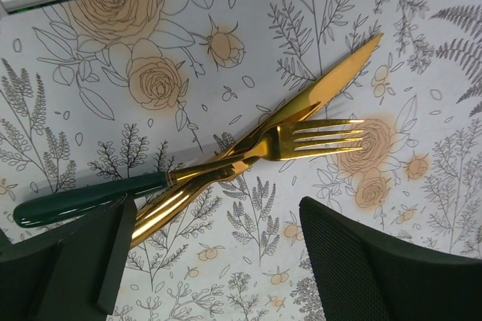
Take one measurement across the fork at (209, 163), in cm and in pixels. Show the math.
Real span ≈ 19.4 cm
Opposite edges: (14, 210), (347, 130)
Span in the image = √((347 - 14)² + (210 - 130)²) = 342 px
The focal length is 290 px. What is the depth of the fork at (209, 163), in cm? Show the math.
Distance from the camera = focal length · real span / span in the image = 290 · 19.4 / 342 = 16.5 cm
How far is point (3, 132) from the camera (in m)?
0.14
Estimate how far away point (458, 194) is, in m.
0.24
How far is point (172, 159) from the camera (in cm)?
16.3
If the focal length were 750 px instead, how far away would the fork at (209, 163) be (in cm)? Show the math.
Distance from the camera = focal length · real span / span in the image = 750 · 19.4 / 342 = 42.5 cm
